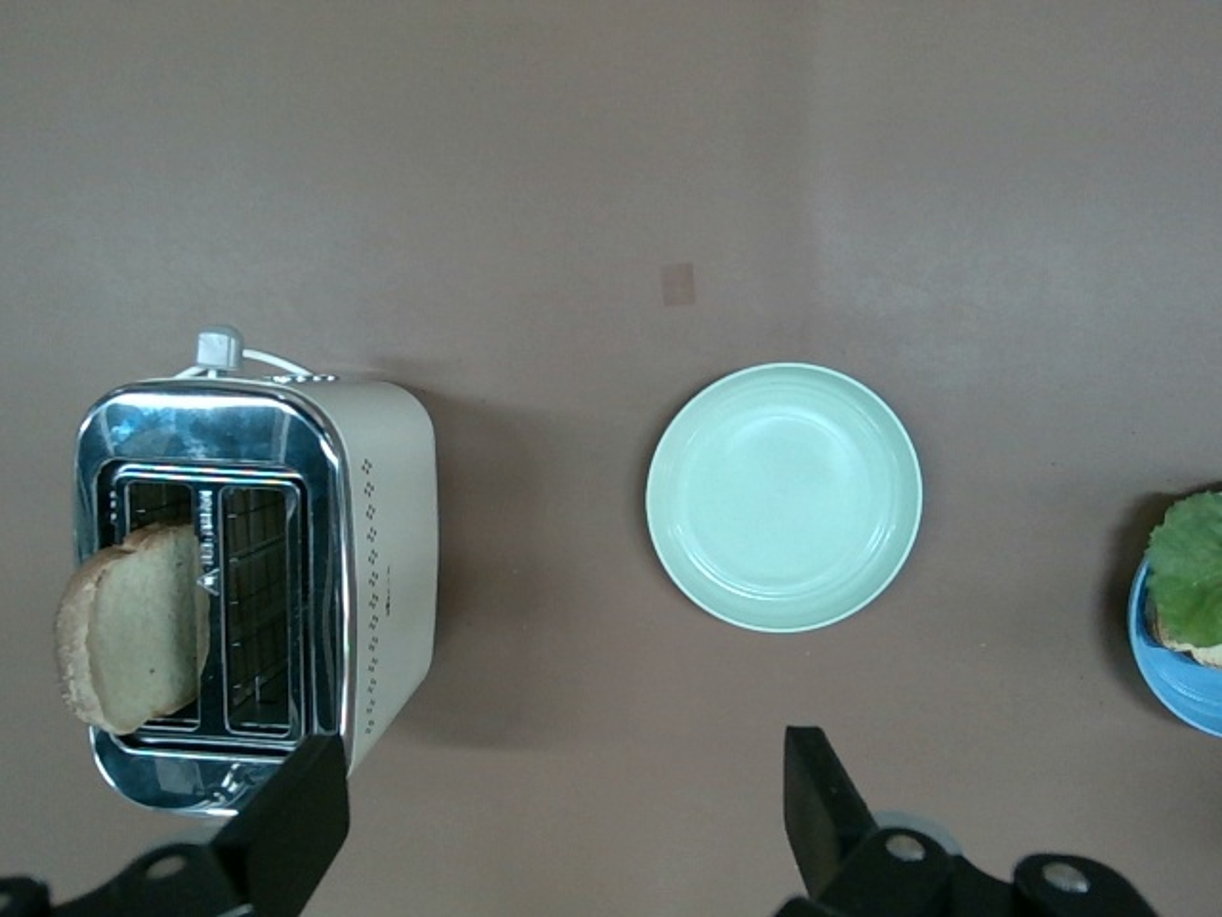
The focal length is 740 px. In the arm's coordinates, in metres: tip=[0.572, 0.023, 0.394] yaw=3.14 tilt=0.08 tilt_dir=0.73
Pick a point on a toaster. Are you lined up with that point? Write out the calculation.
Toaster: at (371, 553)
Where the gripper would land: (635, 473)
Offset right in the picture ≈ -0.147 m
Offset up in the picture ≈ -0.020 m
Picture right, in the arm's axes = (cos(yaw), sin(yaw)) = (cos(3.14), sin(3.14)) = (-1.000, 0.002)
Picture up, in the arm's axes = (-sin(yaw), cos(yaw)) = (-0.002, -1.000)
Move = offset right · picture right + offset up · picture up = -0.147 · (-1.000, 0.002) + (-0.020) · (-0.002, -1.000) = (0.147, 0.020) m
Target = tip + move = (0.572, 0.023) + (0.147, 0.020) = (0.719, 0.043) m
Distance to move = √(0.147² + 0.020²) = 0.148 m
Lined up (within 0.02 m)? 0.148 ≥ 0.02, so no
